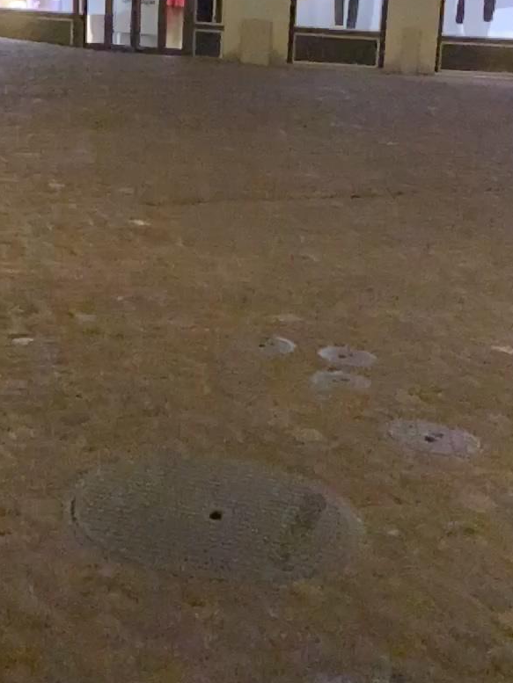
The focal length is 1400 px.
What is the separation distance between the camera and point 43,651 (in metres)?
2.65

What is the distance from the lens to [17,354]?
433 cm

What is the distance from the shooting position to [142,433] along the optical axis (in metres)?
3.81

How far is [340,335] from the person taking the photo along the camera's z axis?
488cm

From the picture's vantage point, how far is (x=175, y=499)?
11.2ft

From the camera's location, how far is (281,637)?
9.28 feet

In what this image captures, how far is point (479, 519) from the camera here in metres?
3.52

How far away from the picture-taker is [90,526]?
321 cm
